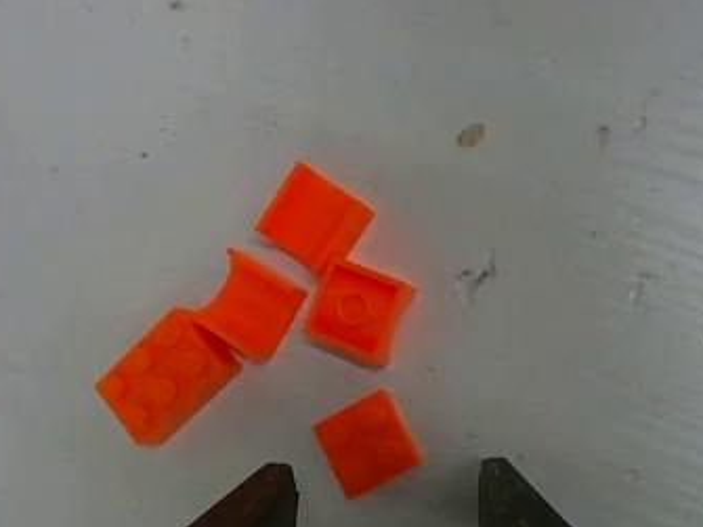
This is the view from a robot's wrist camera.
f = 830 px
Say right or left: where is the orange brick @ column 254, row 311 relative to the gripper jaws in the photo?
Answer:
left
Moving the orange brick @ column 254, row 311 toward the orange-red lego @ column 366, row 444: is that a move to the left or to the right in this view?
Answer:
right
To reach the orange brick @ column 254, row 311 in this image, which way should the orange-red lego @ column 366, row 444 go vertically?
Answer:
up
